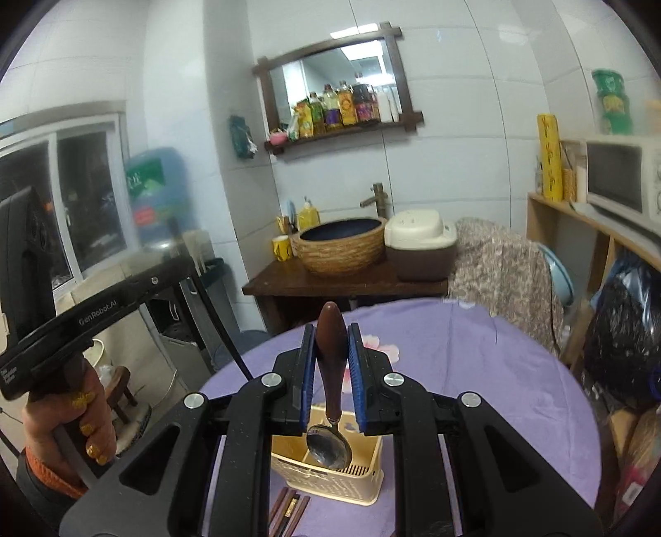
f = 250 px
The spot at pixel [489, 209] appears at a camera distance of 100.8 cm.
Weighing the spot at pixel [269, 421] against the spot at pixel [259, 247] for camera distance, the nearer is the spot at pixel [269, 421].
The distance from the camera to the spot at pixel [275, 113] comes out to 110.2 cm.
